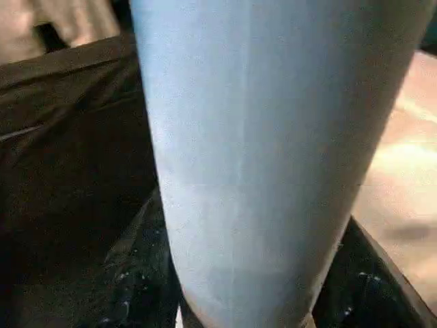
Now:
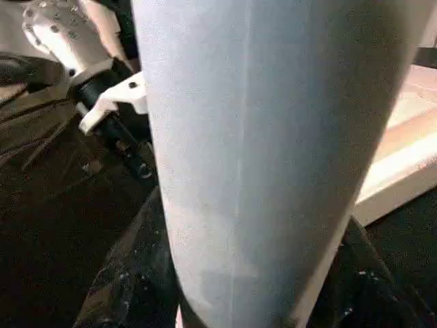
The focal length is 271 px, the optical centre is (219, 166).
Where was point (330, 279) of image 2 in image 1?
on the gripper
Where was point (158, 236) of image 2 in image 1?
on the gripper
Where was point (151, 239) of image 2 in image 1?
on the gripper
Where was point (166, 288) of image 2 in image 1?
on the gripper
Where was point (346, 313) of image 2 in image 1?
on the gripper
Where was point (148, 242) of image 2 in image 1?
on the gripper
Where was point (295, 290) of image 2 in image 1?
on the gripper
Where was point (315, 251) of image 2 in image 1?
on the gripper
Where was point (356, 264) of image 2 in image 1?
on the gripper
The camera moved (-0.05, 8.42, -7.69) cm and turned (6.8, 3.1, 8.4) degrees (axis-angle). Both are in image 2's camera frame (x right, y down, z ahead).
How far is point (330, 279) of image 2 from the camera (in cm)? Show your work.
Same point in image 1: it moves with the camera, so can't triangulate
Depth: about 7.0 cm
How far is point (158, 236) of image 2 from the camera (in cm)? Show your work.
Same point in image 1: it moves with the camera, so can't triangulate
Depth: about 7.0 cm
